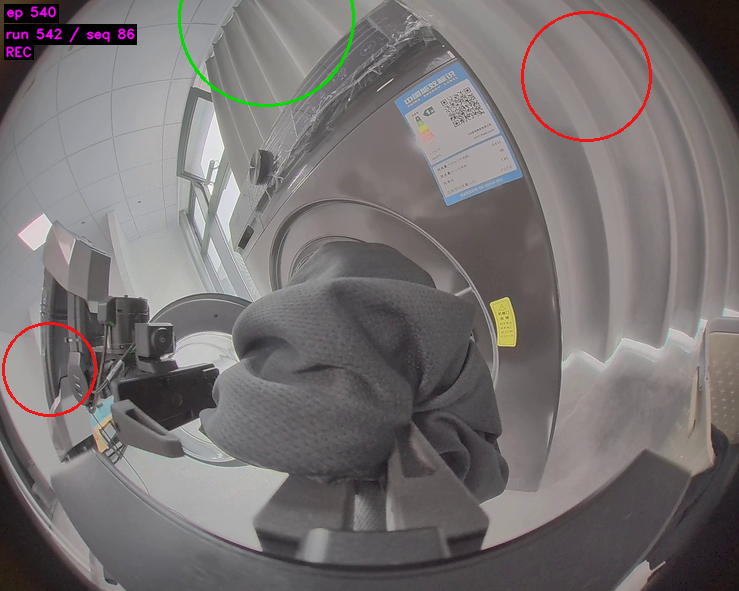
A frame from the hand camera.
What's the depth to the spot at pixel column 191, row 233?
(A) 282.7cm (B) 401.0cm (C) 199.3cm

(A)

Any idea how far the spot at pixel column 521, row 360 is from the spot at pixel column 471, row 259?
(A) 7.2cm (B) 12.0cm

(B)

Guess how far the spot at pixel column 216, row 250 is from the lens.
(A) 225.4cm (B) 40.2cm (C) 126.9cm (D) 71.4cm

(A)

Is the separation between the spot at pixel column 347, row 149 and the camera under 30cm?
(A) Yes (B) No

(A)

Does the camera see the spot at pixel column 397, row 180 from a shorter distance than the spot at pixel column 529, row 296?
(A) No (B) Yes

(A)

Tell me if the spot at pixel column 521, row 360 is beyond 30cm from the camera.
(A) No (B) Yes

(A)

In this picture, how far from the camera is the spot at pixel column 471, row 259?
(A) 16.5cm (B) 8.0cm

(A)

